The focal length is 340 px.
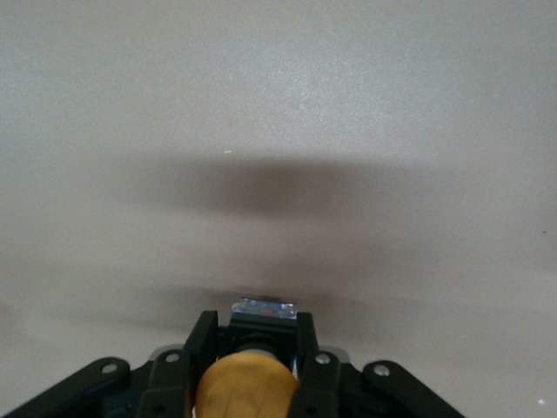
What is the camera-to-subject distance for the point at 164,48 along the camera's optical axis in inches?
6.89

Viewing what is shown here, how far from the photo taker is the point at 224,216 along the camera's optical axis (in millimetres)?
191

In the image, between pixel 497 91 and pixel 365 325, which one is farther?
pixel 365 325

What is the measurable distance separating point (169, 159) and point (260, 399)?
0.129m

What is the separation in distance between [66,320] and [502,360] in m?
0.268

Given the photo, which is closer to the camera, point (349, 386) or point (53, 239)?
point (349, 386)

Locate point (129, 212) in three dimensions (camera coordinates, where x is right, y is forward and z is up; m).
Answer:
(-0.088, 0.194, -0.001)

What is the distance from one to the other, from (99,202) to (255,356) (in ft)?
0.431

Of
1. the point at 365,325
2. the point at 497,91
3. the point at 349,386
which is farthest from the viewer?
the point at 365,325

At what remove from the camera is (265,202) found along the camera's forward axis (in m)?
0.188

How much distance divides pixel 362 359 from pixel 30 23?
0.264 metres

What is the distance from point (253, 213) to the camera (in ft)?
0.622

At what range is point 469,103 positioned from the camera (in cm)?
17.0

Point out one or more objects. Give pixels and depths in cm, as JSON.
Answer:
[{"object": "yellow button", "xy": [247, 387], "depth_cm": 11.9}]

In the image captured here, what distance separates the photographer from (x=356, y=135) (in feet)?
0.582

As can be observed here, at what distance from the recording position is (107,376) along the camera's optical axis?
0.104 m

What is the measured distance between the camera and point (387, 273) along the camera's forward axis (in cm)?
19.1

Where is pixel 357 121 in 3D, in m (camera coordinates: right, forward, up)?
(0.040, 0.176, 0.046)
